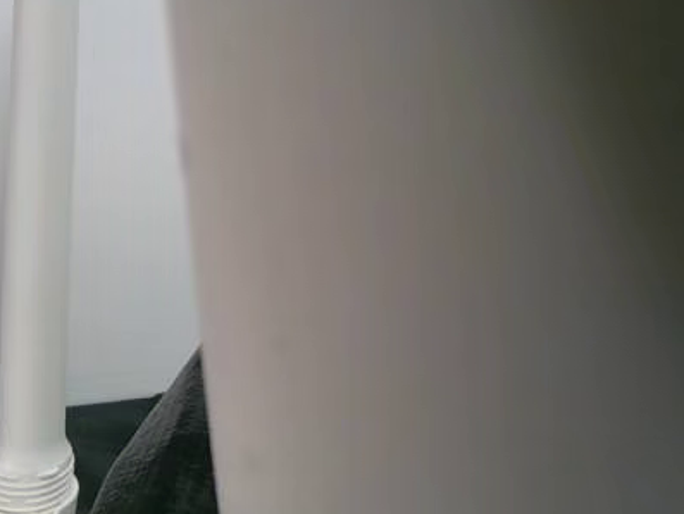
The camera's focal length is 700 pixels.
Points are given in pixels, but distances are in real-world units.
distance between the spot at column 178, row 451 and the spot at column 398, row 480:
0.025 meters
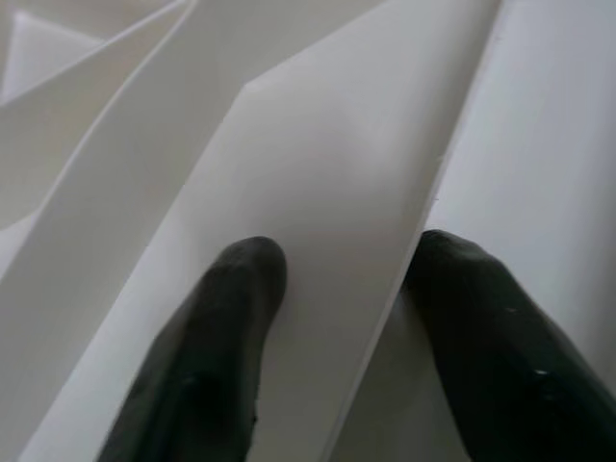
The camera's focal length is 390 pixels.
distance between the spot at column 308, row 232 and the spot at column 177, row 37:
0.068 meters
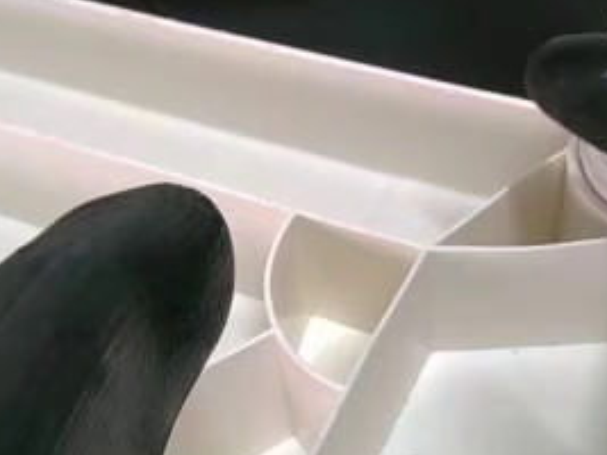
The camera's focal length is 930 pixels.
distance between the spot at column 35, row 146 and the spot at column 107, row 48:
0.041 meters
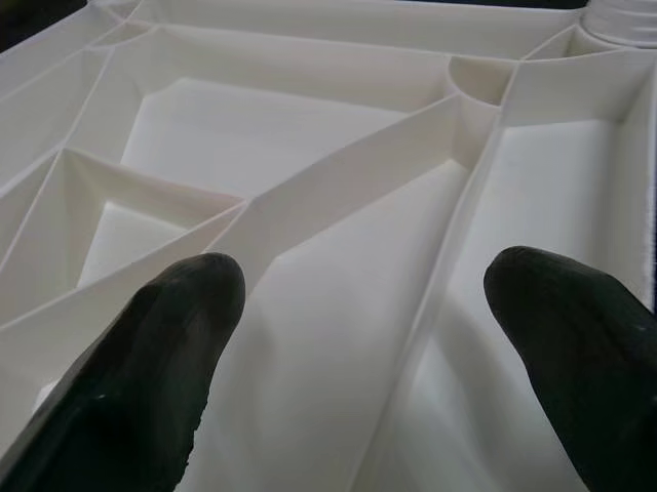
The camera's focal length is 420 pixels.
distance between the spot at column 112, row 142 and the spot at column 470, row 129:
0.171 meters
